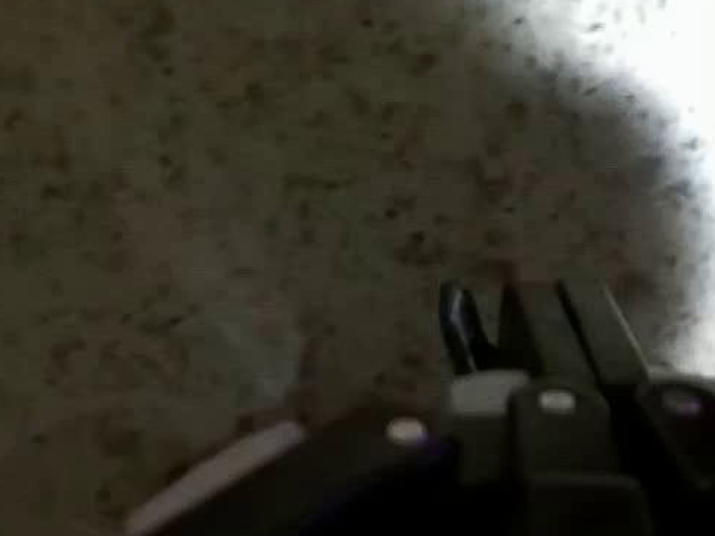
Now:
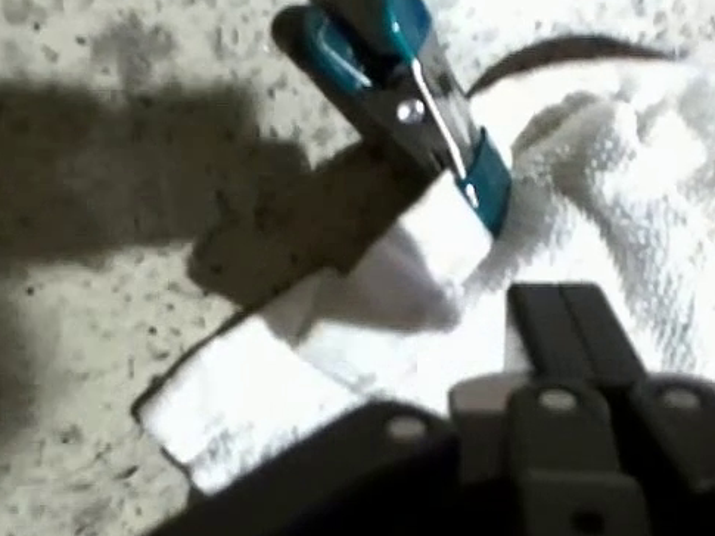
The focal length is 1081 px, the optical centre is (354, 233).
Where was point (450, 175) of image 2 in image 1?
moved
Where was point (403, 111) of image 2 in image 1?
moved
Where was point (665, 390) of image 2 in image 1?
on the gripper
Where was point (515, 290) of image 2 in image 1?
on the gripper
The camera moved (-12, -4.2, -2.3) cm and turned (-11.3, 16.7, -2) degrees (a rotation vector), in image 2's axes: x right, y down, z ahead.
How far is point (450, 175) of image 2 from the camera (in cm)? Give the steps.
Match in image 1: it moved, so can't triangulate
Estimated depth ≈ 21.0 cm
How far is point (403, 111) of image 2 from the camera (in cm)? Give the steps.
Match in image 1: it moved, so can't triangulate
Estimated depth ≈ 21.0 cm
